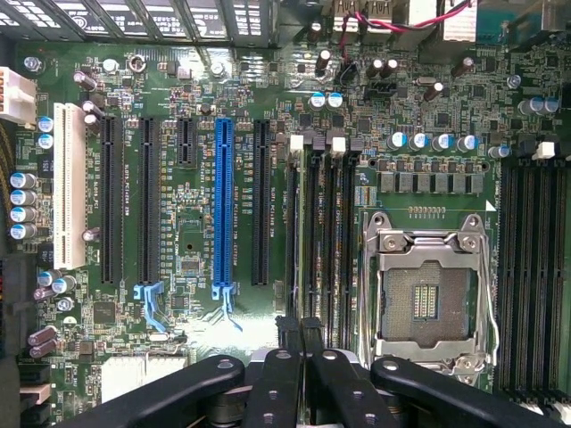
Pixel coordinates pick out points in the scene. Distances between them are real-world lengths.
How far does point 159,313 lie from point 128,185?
0.074 metres

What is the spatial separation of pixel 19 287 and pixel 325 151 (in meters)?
0.175

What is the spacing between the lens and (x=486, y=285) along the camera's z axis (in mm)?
204

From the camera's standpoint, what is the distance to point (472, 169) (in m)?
0.205

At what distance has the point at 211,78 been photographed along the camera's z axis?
197 millimetres

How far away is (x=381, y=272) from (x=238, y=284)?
3.21 inches

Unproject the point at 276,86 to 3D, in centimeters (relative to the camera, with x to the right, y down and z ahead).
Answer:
(-0.5, -7.5, 19.8)

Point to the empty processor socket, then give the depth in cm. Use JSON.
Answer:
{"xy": [428, 298], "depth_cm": 20.3}

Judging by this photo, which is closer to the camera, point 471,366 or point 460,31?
point 460,31

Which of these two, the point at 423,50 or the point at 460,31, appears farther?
the point at 423,50

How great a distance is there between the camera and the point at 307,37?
0.198 metres

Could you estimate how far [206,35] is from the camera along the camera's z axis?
7.33 inches

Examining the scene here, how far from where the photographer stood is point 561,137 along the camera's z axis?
0.207m

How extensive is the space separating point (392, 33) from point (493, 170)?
9.9 cm

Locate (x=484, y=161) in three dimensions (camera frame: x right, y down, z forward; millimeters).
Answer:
(118, -33, 205)

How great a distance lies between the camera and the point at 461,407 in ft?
0.259

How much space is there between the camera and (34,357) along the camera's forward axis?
0.185 m
